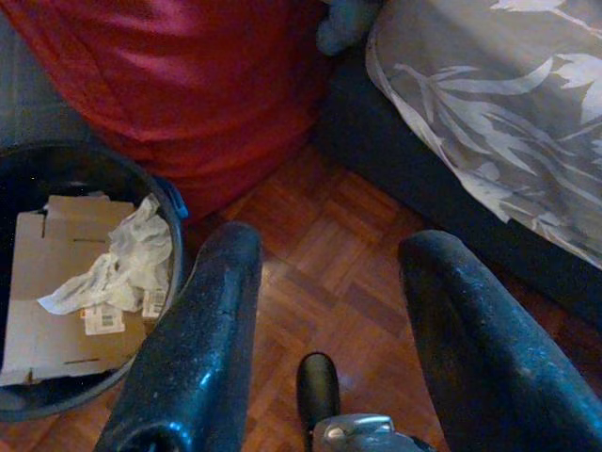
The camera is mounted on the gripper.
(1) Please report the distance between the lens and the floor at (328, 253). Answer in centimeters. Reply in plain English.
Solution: The floor at (328, 253) sits about 71.5 centimeters away.
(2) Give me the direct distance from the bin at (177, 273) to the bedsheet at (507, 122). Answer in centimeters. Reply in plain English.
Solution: My estimate is 41.0 centimeters.
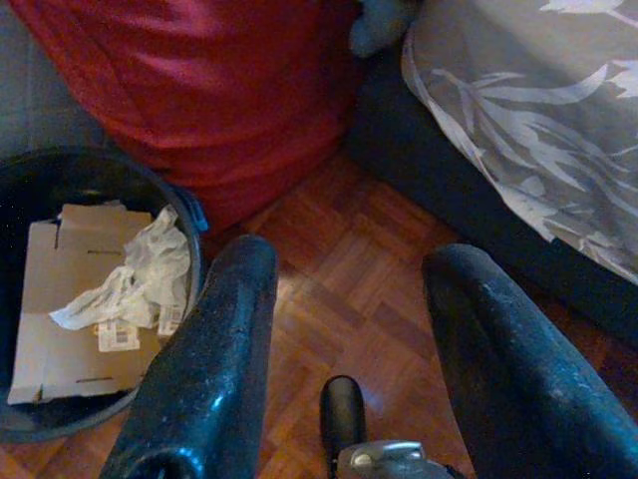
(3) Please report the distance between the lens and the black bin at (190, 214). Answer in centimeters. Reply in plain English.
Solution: The black bin at (190, 214) sits about 46.3 centimeters away.
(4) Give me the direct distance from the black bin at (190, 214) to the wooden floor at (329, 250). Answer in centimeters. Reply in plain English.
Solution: My estimate is 30.6 centimeters.
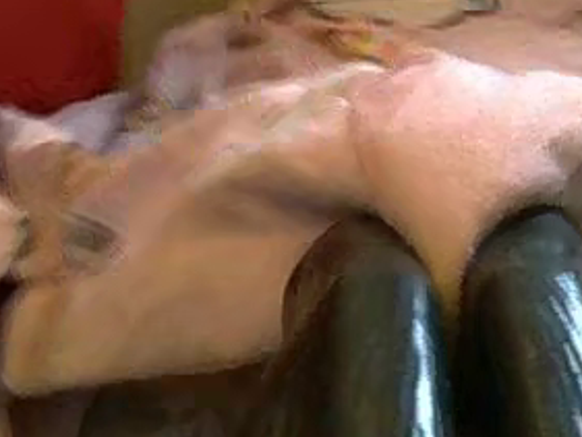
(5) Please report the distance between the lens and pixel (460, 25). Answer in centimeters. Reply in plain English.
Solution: Pixel (460, 25) sits about 94.2 centimeters away.
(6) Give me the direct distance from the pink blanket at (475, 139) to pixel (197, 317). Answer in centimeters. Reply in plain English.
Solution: My estimate is 5.2 centimeters.
